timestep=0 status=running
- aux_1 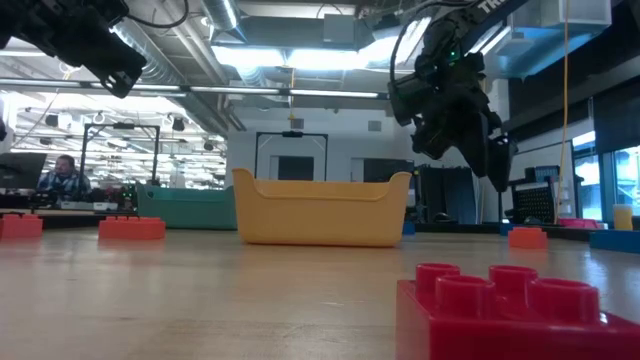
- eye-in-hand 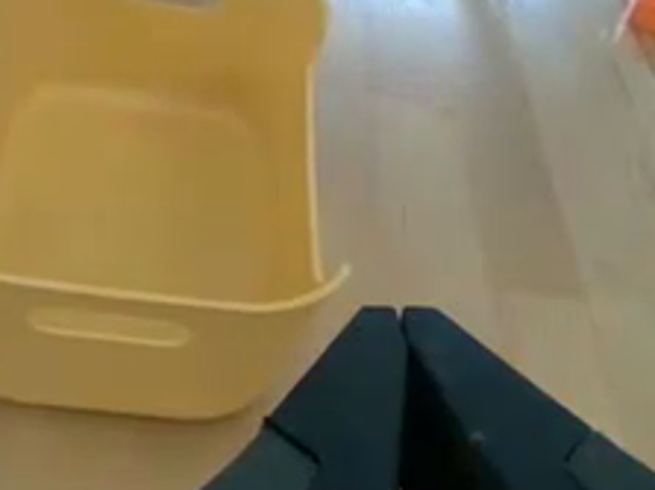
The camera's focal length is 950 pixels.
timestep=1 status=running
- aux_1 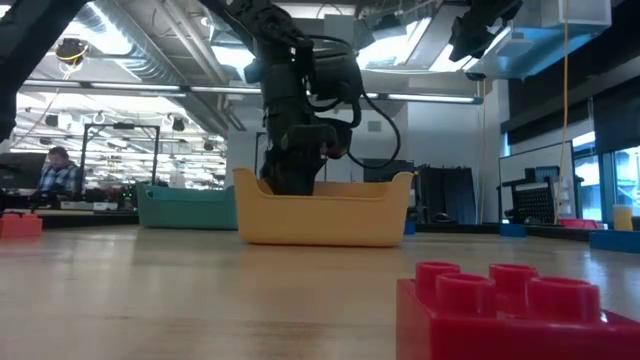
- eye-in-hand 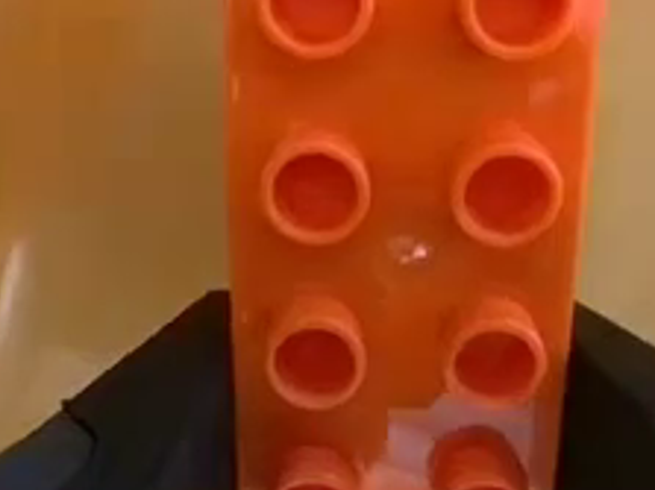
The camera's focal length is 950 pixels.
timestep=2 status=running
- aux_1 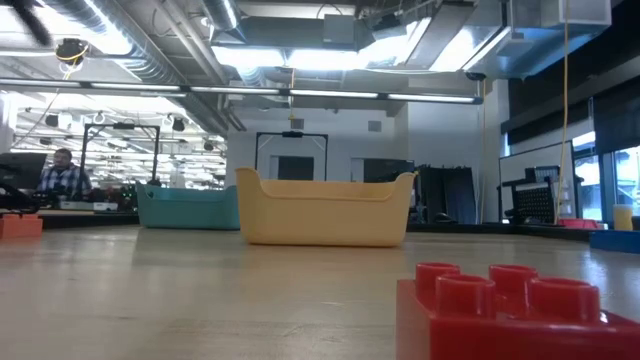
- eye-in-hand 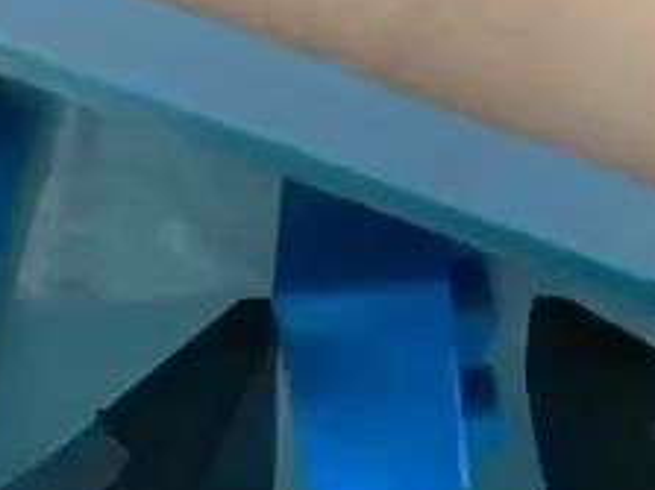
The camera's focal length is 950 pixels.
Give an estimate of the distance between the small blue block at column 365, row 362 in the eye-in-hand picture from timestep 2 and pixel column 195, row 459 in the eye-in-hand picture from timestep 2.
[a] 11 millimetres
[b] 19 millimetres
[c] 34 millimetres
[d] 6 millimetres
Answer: [c] 34 millimetres
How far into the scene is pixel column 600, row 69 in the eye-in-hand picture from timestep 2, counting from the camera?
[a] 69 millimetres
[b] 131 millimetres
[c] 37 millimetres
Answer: [b] 131 millimetres
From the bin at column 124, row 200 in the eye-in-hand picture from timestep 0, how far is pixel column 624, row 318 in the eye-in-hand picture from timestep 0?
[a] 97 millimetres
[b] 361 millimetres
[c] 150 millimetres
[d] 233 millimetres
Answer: [d] 233 millimetres
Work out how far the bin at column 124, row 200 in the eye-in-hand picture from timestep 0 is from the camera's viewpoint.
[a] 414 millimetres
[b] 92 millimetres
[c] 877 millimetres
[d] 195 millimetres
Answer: [a] 414 millimetres
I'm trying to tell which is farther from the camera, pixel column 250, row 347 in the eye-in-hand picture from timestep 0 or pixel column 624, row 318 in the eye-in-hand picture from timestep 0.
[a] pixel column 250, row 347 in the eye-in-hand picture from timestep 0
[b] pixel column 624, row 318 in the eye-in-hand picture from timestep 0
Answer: [b] pixel column 624, row 318 in the eye-in-hand picture from timestep 0
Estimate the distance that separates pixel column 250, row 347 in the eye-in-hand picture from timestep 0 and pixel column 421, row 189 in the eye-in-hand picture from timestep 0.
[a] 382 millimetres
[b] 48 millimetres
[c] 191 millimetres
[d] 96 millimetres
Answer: [c] 191 millimetres
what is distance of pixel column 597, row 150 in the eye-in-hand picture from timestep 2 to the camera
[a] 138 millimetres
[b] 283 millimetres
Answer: [a] 138 millimetres
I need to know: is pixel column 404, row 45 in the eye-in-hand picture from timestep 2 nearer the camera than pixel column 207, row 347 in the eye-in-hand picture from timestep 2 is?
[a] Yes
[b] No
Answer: [b] No
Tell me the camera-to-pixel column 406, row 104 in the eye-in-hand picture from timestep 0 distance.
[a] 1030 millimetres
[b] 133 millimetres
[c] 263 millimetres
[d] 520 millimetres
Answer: [d] 520 millimetres
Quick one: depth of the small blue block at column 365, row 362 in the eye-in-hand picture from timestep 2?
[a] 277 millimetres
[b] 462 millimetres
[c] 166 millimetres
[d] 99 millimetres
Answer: [d] 99 millimetres
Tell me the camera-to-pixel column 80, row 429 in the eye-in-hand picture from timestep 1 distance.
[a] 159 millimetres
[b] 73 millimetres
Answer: [b] 73 millimetres
